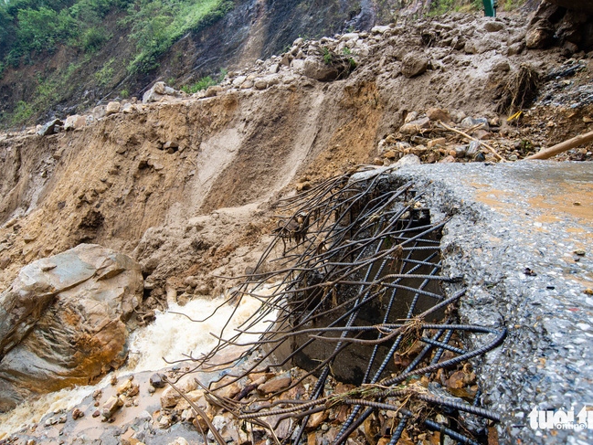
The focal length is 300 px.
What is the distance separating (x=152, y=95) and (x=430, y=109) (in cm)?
819

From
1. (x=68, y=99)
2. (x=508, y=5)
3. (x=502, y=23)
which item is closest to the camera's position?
(x=502, y=23)

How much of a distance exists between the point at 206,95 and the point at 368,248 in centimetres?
738

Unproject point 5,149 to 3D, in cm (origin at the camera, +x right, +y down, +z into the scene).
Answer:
(-1161, -291, 1195)

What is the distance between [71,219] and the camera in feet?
24.3

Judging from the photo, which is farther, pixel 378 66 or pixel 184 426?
pixel 378 66

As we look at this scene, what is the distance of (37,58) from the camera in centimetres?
2074

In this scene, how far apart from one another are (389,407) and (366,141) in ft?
17.6

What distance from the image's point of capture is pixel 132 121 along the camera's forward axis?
7.72m

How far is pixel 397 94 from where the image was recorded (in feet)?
18.0

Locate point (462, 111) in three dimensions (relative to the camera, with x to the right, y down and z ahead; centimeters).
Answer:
(249, -167, 460)

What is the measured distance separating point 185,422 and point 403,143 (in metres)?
4.08

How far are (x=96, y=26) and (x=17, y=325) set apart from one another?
2360 cm

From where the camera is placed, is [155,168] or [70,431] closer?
[70,431]

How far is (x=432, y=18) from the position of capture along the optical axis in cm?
688

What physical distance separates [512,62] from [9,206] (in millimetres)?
14624

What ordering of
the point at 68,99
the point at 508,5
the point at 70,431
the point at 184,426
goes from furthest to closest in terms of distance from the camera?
the point at 68,99, the point at 508,5, the point at 70,431, the point at 184,426

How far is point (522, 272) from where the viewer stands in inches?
44.0

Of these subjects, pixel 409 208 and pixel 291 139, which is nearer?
pixel 409 208

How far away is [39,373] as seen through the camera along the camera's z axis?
3.82 meters

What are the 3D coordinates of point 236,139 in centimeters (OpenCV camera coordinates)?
(-144, -196, 716)

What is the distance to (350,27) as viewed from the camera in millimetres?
11282

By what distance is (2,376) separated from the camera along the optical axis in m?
3.82
